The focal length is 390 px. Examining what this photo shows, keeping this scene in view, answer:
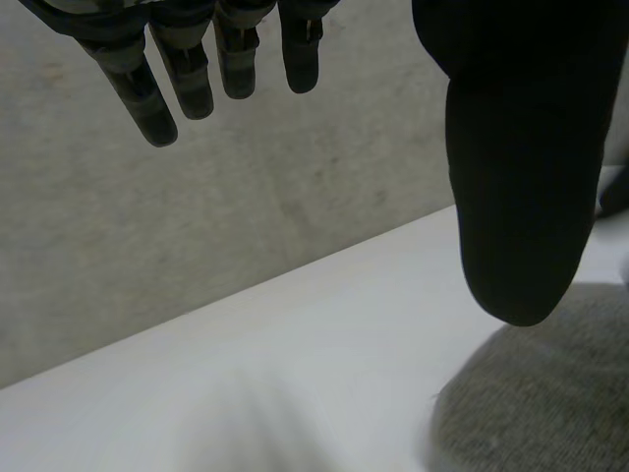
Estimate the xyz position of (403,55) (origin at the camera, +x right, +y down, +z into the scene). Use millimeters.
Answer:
(171, -358, 747)

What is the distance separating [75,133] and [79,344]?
325 millimetres

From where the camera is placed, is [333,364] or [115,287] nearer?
[333,364]

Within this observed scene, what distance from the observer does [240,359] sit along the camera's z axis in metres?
0.447

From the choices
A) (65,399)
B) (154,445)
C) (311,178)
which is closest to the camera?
(154,445)

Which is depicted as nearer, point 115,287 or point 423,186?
point 115,287

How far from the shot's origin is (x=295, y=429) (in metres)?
0.312

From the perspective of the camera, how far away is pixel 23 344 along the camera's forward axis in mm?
574

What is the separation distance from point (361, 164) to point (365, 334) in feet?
1.349

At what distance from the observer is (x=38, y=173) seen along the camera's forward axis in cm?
55.3

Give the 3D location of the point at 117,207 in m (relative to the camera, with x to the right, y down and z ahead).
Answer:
(-0.308, -0.049, 0.598)

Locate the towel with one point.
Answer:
(535, 408)

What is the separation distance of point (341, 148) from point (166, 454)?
560mm

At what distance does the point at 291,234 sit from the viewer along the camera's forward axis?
711mm

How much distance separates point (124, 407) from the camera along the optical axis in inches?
16.61

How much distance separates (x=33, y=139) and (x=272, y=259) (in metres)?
0.403

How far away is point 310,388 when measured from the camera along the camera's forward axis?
0.357 m

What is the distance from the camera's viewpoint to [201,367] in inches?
17.97
